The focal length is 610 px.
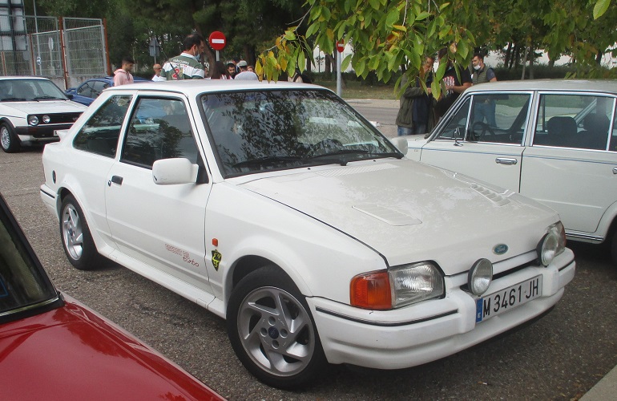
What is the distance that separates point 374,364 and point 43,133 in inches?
468

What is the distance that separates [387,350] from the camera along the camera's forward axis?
2803mm

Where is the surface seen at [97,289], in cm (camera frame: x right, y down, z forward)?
(-169, 71, 488)

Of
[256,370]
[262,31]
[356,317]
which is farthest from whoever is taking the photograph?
[262,31]

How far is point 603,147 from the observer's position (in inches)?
200

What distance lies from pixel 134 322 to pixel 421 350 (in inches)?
88.2

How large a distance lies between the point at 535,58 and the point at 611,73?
153 ft

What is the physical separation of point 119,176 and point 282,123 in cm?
127

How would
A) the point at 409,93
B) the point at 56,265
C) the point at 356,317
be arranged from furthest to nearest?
1. the point at 409,93
2. the point at 56,265
3. the point at 356,317

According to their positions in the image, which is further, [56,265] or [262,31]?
[262,31]

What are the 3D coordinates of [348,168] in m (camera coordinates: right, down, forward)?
(0.26, -0.20, 3.93)

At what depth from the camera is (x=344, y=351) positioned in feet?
9.52

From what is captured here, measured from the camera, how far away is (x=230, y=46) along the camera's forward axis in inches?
1889

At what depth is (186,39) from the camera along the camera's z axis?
8.73 m

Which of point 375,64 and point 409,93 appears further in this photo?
point 409,93

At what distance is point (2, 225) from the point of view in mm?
2156

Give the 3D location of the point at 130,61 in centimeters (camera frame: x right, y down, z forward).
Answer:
(-359, -280, 1227)

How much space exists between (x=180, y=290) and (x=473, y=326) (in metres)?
1.90

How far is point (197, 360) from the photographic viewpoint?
3.70 metres

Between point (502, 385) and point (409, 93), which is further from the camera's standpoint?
point (409, 93)

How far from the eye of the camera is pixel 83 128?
5.17 meters

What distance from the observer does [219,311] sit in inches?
141

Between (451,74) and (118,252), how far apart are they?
5861mm
